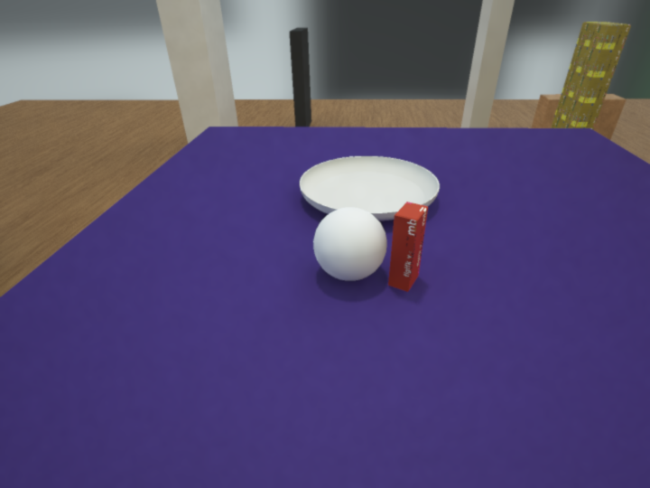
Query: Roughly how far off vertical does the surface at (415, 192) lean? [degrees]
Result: 90 degrees
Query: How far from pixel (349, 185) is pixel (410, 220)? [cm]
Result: 19.4 centimetres
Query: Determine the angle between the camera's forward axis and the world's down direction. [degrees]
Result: 57 degrees
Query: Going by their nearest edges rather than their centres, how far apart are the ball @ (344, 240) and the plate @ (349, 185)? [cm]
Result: 3.8 centimetres
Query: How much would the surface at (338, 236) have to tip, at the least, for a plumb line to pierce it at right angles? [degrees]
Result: 48 degrees
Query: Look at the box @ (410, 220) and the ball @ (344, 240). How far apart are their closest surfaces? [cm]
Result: 0.6 centimetres
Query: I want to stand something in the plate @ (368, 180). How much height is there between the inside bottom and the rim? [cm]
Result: 1.6 centimetres
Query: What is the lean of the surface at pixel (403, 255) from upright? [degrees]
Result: 0 degrees
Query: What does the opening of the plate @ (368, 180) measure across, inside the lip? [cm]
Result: 14.8 centimetres
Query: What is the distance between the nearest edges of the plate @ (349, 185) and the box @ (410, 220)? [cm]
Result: 6.1 centimetres
